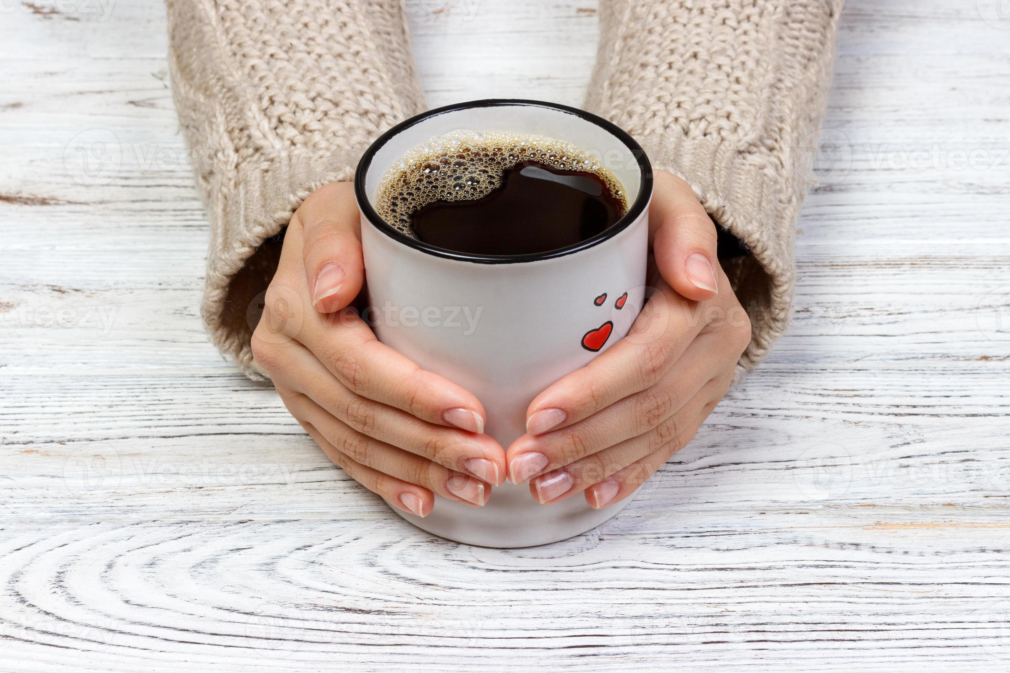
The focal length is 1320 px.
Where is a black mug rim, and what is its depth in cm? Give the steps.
Pixel: (516, 257)
Endpoints: (355, 189), (651, 181)
Size in the image = √((651 − 355)² + (189 − 181)²) = 296 px
Actual size ≈ 8.6 cm
Distance = focal length × actual size / size in the image = 1320 × 8.6 / 296 = 38.4 cm
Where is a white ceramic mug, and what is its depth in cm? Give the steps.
Pixel: (506, 306)
Endpoints: (503, 545), (509, 100)
Size in the image = √((509 − 503)² + (545 − 100)²) = 445 px
Actual size ≈ 13.0 cm
Distance = focal length × actual size / size in the image = 1320 × 13.0 / 445 = 38.6 cm
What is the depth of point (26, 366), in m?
0.518
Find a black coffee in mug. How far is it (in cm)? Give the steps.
Pixel: (500, 194)
Endpoints: (377, 192), (625, 196)
Size in the image = √((625 − 377)² + (196 − 192)²) = 248 px
Actual size ≈ 7.7 cm
Distance = focal length × actual size / size in the image = 1320 × 7.7 / 248 = 41.0 cm
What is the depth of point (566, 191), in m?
0.406
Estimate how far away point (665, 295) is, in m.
0.420
